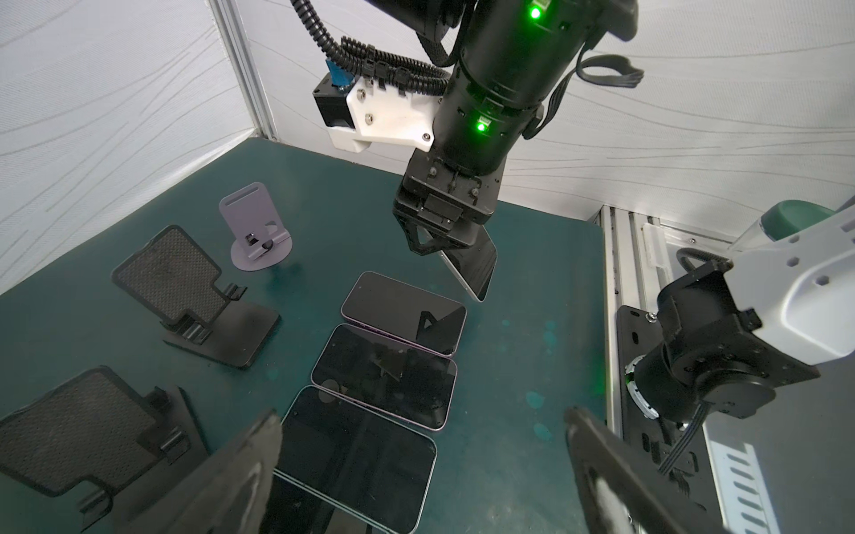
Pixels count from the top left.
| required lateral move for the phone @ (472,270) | right |
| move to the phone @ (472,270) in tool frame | 5.4 cm to the right; 6.0 cm down; 20.1 cm forward |
